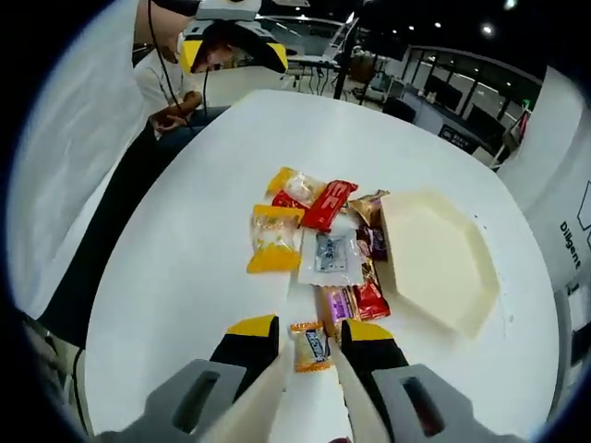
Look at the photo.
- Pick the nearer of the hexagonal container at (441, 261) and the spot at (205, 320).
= spot at (205, 320)
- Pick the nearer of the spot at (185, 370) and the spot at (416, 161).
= spot at (185, 370)
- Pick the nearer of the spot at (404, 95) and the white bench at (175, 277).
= white bench at (175, 277)
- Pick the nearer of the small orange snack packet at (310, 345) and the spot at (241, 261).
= small orange snack packet at (310, 345)
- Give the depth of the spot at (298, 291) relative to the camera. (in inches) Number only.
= 7
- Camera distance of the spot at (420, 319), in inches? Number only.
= 7
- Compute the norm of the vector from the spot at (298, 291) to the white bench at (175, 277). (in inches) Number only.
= 5
